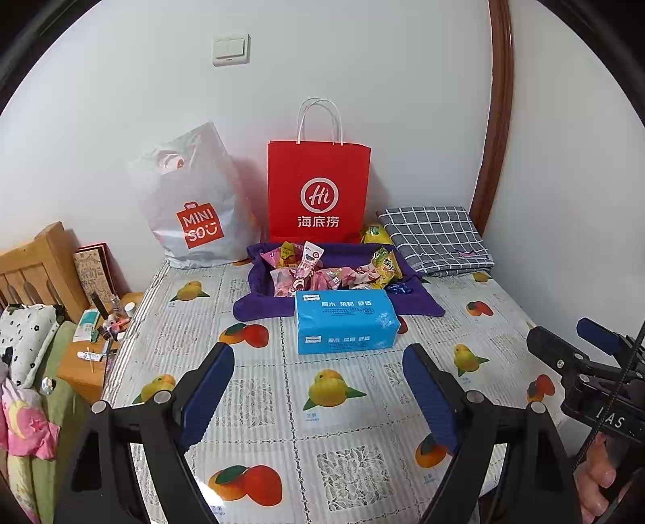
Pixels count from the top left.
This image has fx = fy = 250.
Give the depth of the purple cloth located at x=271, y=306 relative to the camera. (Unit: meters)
About 0.419 m
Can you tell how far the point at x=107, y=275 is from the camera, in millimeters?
About 601 mm
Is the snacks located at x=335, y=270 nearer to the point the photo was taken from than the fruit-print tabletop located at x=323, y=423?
Nope
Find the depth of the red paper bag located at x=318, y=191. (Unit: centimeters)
About 52.1 cm
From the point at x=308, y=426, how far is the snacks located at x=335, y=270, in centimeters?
About 26.4 cm
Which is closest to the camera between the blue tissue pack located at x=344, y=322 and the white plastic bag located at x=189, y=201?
The blue tissue pack
